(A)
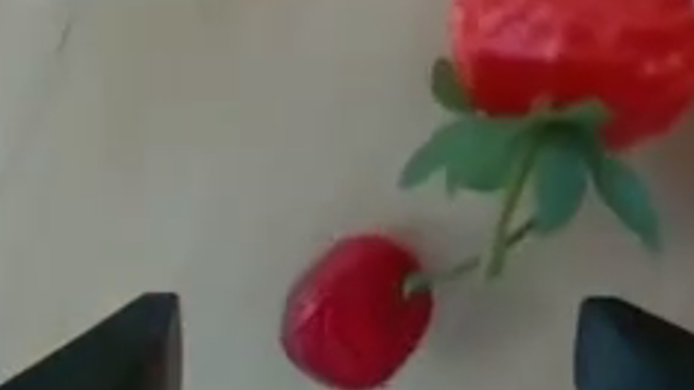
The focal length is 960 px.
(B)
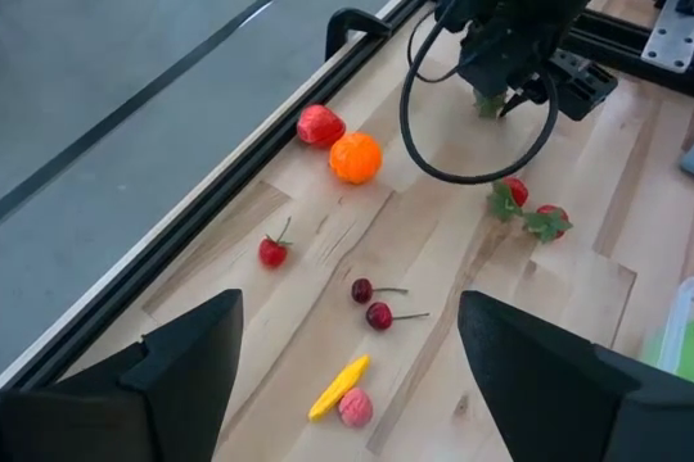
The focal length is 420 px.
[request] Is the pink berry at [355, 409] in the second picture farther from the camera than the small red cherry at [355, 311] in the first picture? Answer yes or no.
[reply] Yes.
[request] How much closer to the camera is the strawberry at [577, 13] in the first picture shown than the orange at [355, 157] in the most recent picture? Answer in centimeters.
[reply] 29.7 cm.
